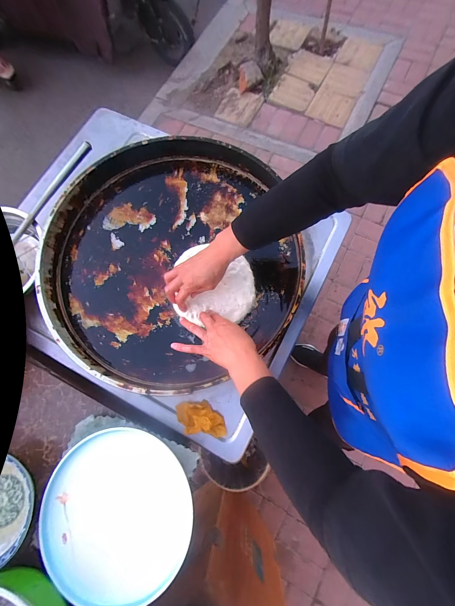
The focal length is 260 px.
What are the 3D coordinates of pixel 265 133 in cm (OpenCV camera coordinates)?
(25.0, -111.8, 170.3)

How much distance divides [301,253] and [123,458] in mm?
541

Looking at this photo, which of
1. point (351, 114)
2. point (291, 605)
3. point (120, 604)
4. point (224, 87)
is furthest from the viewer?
point (224, 87)

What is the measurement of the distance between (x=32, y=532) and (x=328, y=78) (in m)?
2.588

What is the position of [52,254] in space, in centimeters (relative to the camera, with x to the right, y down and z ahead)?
(-37.3, -10.3, 55.3)

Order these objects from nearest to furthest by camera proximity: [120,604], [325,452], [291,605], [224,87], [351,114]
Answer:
[325,452]
[120,604]
[291,605]
[351,114]
[224,87]

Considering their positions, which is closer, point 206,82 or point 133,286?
point 133,286

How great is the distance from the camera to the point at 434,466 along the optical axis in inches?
6.28

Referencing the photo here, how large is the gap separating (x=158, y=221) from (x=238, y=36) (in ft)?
8.081

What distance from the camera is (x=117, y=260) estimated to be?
1.882 feet

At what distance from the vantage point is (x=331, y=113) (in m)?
1.704

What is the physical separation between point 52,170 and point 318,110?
1.739 metres

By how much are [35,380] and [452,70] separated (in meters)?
0.751

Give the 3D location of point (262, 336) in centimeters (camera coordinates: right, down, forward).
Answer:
(7.1, 6.7, 52.1)

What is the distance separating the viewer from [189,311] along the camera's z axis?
20.85 inches

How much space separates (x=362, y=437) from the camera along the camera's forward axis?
0.525 m

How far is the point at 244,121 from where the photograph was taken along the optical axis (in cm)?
176.0

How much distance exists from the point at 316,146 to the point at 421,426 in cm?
187.1

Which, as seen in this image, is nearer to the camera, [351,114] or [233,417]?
[233,417]

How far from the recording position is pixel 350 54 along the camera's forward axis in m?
1.886

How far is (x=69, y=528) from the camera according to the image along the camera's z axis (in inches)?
17.60

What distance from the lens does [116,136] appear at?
70.0cm

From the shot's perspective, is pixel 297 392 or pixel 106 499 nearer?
pixel 106 499
